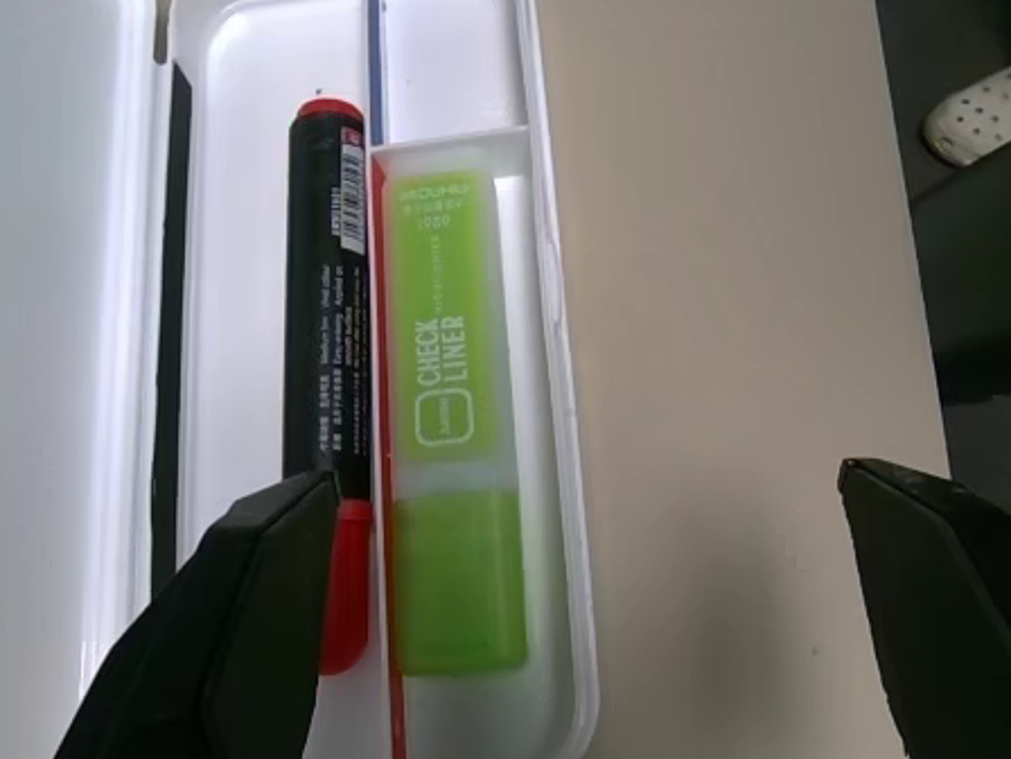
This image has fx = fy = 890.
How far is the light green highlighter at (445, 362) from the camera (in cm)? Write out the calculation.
Real size: about 10.4 cm
Endpoints: (435, 175), (463, 674)
Apparent size = sqrt((463 - 435)^2 + (674 - 175)^2) = 500 px
Distance = focal length * real size / apparent size = 890 * 10.4 / 500 = 18.5 cm
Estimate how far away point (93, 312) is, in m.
0.18
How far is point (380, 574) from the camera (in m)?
0.17
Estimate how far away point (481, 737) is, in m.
0.17
